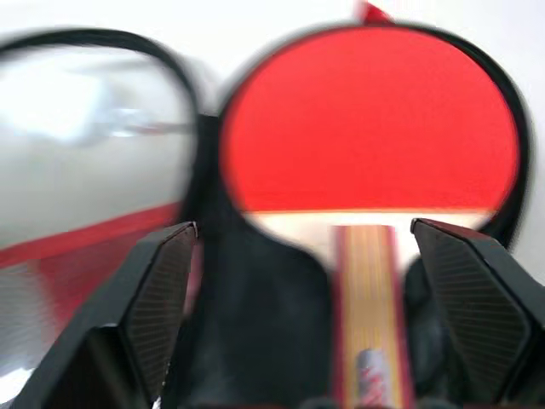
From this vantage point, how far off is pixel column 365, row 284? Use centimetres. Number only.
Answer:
15.3
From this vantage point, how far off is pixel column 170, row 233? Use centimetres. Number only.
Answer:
8.5
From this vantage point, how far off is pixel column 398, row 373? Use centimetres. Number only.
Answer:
13.3
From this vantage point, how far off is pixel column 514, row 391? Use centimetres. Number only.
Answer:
6.2
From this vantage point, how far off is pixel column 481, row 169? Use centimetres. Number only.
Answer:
17.1
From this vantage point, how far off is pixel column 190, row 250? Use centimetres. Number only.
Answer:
9.7
